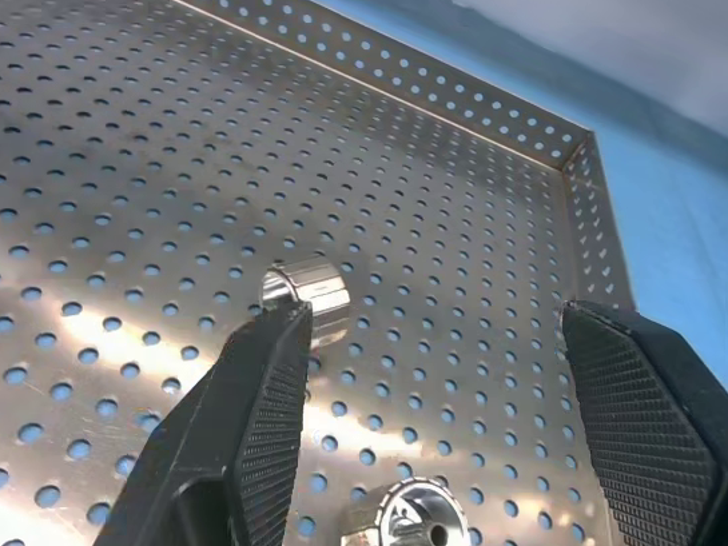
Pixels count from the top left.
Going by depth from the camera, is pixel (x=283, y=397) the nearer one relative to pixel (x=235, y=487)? no
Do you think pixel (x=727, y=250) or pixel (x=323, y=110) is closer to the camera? pixel (x=323, y=110)
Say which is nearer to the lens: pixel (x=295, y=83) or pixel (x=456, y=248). pixel (x=456, y=248)
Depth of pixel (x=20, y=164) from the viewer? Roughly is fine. 23 centimetres
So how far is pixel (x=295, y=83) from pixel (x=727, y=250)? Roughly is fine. 37 centimetres
